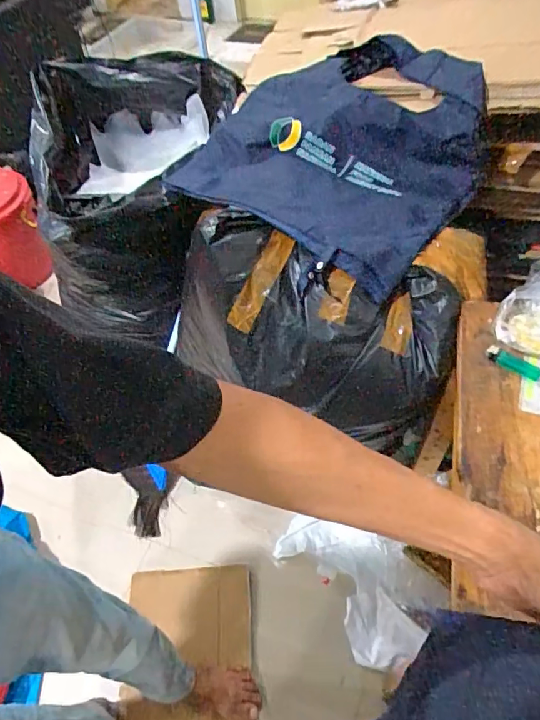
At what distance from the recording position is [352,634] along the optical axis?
1.153 m

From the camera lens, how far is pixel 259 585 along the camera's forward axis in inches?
49.21

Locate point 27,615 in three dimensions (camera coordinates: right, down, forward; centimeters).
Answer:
(-28.7, 30.2, 57.8)

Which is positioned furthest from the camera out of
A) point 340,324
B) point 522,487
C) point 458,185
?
point 458,185

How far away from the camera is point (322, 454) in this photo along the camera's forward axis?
1.051 feet

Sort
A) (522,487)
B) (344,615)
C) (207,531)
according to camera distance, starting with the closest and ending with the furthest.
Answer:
(522,487)
(344,615)
(207,531)

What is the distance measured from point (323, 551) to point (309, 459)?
3.425 feet

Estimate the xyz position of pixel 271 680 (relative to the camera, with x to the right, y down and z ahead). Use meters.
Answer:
(0.004, 0.736, 1.123)

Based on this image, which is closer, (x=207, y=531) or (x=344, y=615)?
(x=344, y=615)

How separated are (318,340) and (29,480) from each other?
105.5 cm

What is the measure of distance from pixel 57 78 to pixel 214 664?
1.450 meters

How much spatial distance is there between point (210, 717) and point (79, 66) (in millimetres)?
1586

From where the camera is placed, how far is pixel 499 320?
75.8cm

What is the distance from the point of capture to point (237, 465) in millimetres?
325

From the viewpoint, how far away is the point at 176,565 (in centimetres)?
127.9

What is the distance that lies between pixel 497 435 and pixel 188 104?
1.132 m

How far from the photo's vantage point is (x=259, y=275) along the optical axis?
32.93 inches

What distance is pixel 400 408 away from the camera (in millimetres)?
843

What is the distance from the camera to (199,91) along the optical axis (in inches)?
50.32

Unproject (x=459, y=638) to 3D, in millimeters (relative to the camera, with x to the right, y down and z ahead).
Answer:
(137, 201, 354)

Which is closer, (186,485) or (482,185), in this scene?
(482,185)

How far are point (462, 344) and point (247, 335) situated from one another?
35.8 cm

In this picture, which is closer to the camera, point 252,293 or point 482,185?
point 252,293
